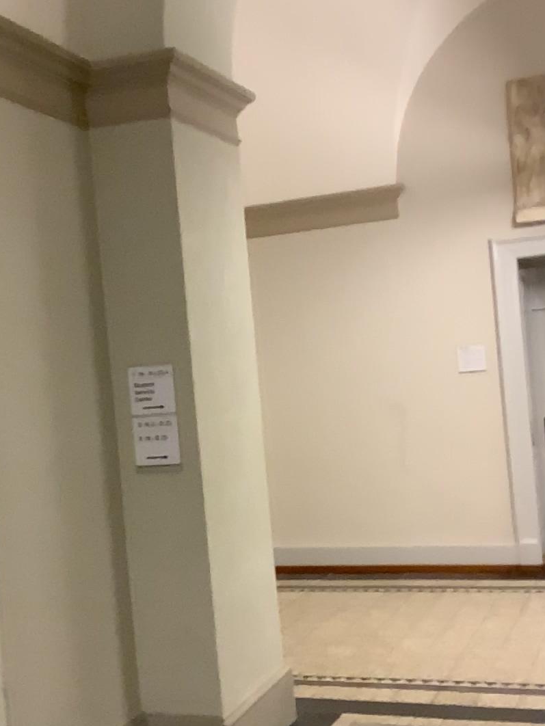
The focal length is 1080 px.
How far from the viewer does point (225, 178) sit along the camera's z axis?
4.88 meters

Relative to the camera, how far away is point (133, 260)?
447cm

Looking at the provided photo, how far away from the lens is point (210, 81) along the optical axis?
15.3 feet

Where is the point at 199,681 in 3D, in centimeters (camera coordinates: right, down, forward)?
(-31, 134, 452)

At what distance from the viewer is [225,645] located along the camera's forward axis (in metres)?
4.61

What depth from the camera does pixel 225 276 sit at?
4947mm

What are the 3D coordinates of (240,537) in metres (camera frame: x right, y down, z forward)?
(-0.14, 0.78, 4.85)

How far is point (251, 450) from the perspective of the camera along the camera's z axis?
497 centimetres

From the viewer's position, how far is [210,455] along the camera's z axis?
15.3ft

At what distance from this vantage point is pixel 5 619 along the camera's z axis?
3675mm

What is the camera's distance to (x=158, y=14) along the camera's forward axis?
447 centimetres

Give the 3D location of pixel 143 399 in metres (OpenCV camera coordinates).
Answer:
(-0.53, 0.15, 4.45)
